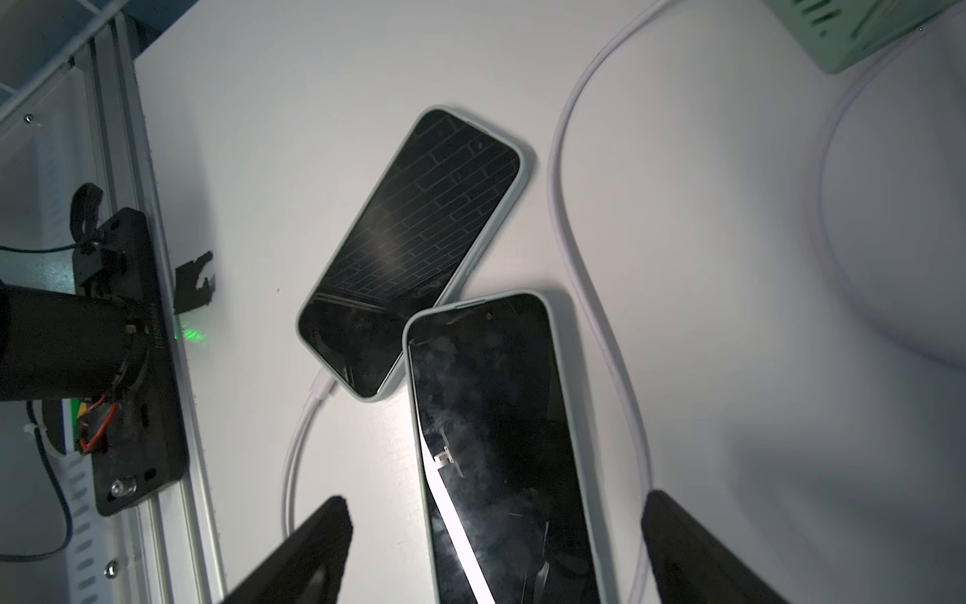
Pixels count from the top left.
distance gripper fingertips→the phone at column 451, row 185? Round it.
~15 cm
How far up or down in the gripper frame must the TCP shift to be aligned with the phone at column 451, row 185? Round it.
up: 6 cm
